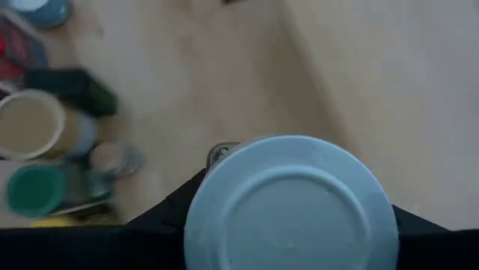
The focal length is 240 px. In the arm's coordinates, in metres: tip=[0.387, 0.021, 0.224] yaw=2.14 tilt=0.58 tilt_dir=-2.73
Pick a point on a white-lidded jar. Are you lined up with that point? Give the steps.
White-lidded jar: pixel (290, 202)
Going straight down, the gripper lands at: (266, 178)
Offset right in the picture ≈ -0.005 m (measured parallel to the ground, though from here the point appears right of the landing spot)
Offset up in the picture ≈ -0.009 m
Picture right, in the arm's axes = (cos(yaw), sin(yaw)) = (cos(2.14), sin(2.14)) = (-0.539, 0.842)
Picture up, in the arm's axes = (-sin(yaw), cos(yaw)) = (-0.842, -0.539)
Move = offset right × picture right + offset up × picture up = -0.005 × (-0.539, 0.842) + (-0.009) × (-0.842, -0.539) = (0.010, 0.001) m
New position = tip + move = (0.387, 0.021) + (0.010, 0.001) = (0.397, 0.022) m
Distance to move = √(0.010² + 0.001²) = 0.010 m
Lined up (within 0.02 m)? 0.010 < 0.02, so yes
